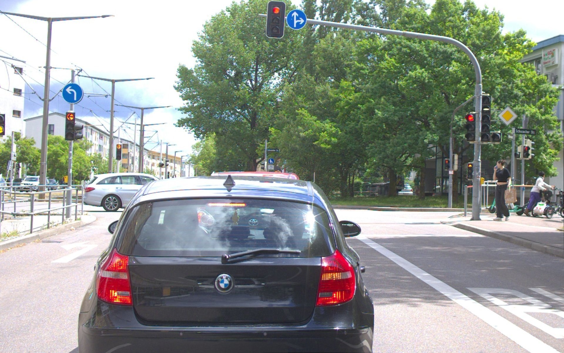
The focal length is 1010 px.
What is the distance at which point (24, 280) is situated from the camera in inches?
520

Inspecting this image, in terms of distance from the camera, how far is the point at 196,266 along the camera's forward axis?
529cm

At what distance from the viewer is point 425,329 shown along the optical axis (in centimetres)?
953

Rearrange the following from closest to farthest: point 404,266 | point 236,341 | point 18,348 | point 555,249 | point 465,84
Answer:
point 236,341, point 18,348, point 404,266, point 555,249, point 465,84

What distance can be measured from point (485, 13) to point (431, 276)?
1873 inches

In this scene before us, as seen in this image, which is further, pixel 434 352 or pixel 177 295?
pixel 434 352

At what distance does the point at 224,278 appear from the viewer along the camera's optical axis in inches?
210

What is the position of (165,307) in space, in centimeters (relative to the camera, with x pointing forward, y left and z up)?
(527, 60, -70)

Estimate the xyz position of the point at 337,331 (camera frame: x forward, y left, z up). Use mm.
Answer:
(5282, -304, -825)

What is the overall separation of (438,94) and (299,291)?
58.0 m

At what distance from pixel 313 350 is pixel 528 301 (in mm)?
7079

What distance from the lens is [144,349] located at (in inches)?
207

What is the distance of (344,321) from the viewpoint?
541 cm

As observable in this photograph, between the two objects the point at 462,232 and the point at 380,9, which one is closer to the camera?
the point at 462,232

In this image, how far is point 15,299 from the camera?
11.3m

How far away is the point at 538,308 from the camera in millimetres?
11265

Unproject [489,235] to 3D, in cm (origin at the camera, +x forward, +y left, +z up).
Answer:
(2328, -484, -144)

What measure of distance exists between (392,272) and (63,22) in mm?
41072

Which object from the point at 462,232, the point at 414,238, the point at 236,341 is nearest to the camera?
the point at 236,341

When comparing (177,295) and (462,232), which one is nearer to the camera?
(177,295)

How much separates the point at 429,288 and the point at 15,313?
5292 millimetres

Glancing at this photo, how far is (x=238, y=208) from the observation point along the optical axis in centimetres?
534

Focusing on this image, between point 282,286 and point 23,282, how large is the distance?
832cm
